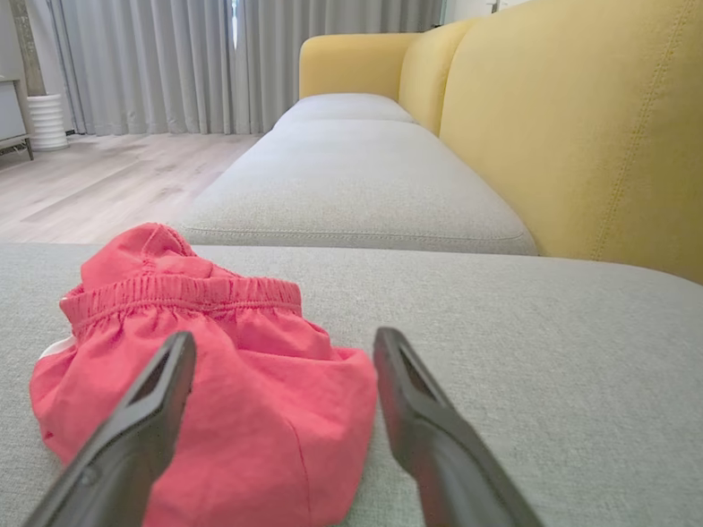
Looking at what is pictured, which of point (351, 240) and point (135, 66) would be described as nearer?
point (351, 240)

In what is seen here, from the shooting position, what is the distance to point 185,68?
11.497 ft

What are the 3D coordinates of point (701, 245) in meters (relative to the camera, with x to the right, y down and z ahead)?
(0.421, -0.020, 0.601)

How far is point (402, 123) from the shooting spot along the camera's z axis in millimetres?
1513

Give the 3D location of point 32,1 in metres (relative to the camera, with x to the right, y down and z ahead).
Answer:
(-2.350, -1.972, 3.074)

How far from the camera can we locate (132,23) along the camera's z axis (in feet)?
11.065

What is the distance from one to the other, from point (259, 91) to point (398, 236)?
332.4cm

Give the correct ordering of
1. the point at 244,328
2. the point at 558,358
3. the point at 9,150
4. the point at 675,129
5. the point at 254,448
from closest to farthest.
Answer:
the point at 254,448 → the point at 244,328 → the point at 558,358 → the point at 675,129 → the point at 9,150

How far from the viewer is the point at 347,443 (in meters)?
0.184

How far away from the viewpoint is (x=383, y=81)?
107.50 inches

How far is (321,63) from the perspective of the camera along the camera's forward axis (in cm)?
275.0

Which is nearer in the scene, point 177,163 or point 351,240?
point 351,240

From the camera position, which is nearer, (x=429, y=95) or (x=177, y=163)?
(x=429, y=95)

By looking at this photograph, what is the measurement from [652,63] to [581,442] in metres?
0.497

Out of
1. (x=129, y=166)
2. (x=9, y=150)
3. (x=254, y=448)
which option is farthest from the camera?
(x=9, y=150)

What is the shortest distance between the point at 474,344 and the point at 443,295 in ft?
0.233

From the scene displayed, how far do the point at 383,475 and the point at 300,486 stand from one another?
5.7 cm

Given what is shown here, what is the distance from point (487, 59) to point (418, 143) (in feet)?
0.778

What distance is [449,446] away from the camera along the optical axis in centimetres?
7.5

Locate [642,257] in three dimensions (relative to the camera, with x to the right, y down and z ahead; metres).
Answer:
(0.362, -0.006, 0.615)

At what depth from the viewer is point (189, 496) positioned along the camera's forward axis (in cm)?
15.1

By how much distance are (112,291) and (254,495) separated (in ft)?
0.368

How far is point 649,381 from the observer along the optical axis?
0.971 ft
